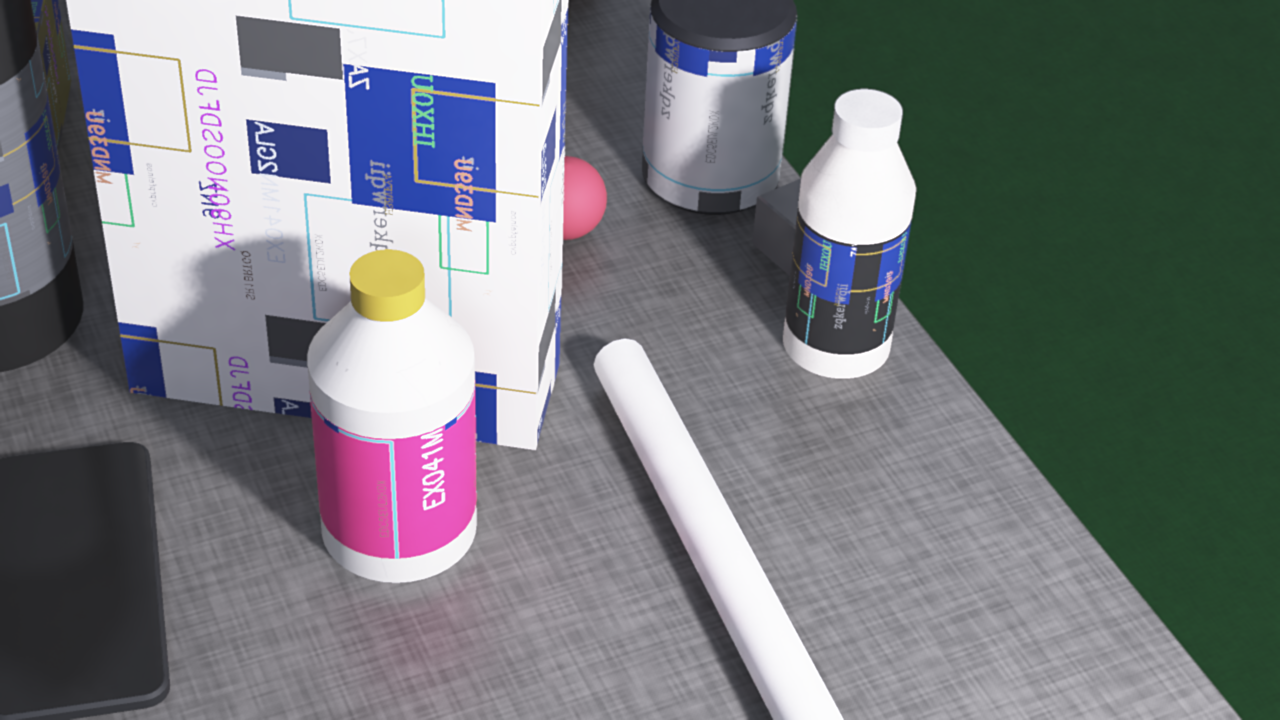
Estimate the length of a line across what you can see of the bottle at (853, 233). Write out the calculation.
True span ≈ 5.2 cm
Opposite edges: (796, 226), (907, 240)
Apparent span = √((907 − 796)² + (240 − 226)²) = 112 px
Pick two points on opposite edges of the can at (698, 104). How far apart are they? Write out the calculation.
True span ≈ 7.3 cm
Opposite edges: (645, 101), (786, 109)
Apparent span = √((786 − 645)² + (109 − 101)²) = 141 px
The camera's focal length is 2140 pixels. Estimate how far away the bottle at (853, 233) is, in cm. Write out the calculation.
Depth = focal length × true span / apparent span = 2140 × 5.2 / 112 = 99.4 cm
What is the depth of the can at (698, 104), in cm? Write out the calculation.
Depth = focal length × true span / apparent span = 2140 × 7.3 / 141 = 110.8 cm
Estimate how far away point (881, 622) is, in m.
0.921
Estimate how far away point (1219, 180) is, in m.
2.759
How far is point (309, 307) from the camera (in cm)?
95.2
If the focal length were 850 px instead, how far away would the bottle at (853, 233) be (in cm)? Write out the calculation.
Depth = focal length × true span / apparent span = 850 × 5.2 / 112 = 39.5 cm
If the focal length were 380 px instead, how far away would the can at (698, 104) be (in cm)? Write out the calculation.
Depth = focal length × true span / apparent span = 380 × 7.3 / 141 = 19.7 cm
